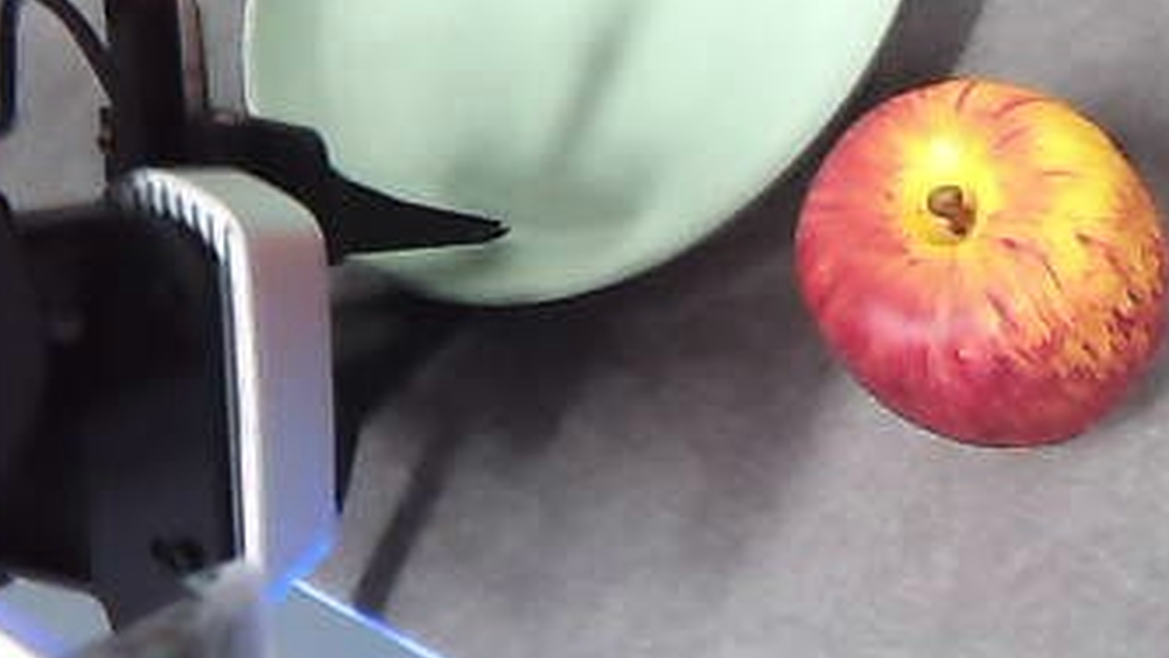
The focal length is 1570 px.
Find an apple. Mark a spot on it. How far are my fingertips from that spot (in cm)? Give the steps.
Where the fingertips would meet: pixel (817, 621), depth ≈ 13.4 cm
Apple: pixel (981, 236), depth ≈ 29.6 cm
Forward = object depth - fingertip depth = 29.6 - 13.4 = 16.2 cm
Right of the fingertips ≈ 3.1 cm
Down from the fingertips ≈ -4.1 cm
Distance = √(forward² + right² + down²) = √(16.2² + 3.1² + (-4.1)²) = 17.0 cm
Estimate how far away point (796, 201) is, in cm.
38.8
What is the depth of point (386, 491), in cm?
40.7
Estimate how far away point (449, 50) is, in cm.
44.5
